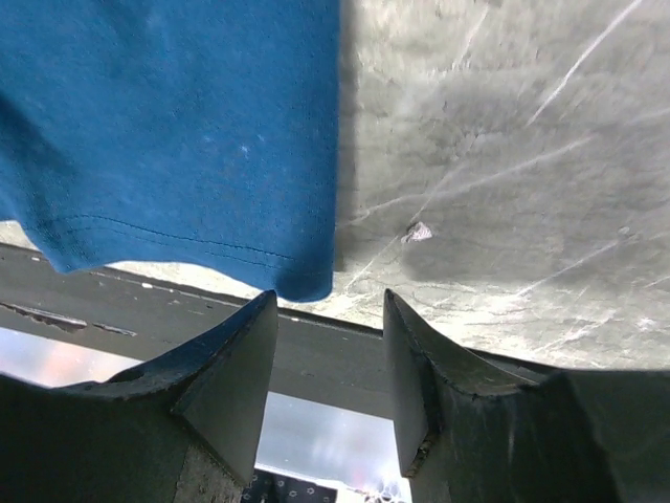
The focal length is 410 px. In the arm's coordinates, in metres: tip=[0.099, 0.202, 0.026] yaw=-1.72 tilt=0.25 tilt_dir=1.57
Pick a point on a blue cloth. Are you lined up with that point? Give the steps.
Blue cloth: pixel (169, 126)
Going straight down, the gripper lands at: (331, 291)
Offset right in the image ≈ -0.044 m
Offset up in the image ≈ 0.063 m
Image right, in the arm's axes = (cos(yaw), sin(yaw)) = (cos(-1.72), sin(-1.72)) = (-0.149, -0.989)
Image up, in the arm's axes = (-sin(yaw), cos(yaw)) = (0.989, -0.149)
Move = offset right × image right + offset up × image up = -0.044 × (-0.149, -0.989) + 0.063 × (0.989, -0.149) = (0.069, 0.034) m
Goal = tip + move = (0.099, 0.202) + (0.069, 0.034) = (0.168, 0.236) m
Length of the move = √(0.069² + 0.034²) = 0.077 m
Lined up (within 0.02 m)? 0.077 ≥ 0.02, so no
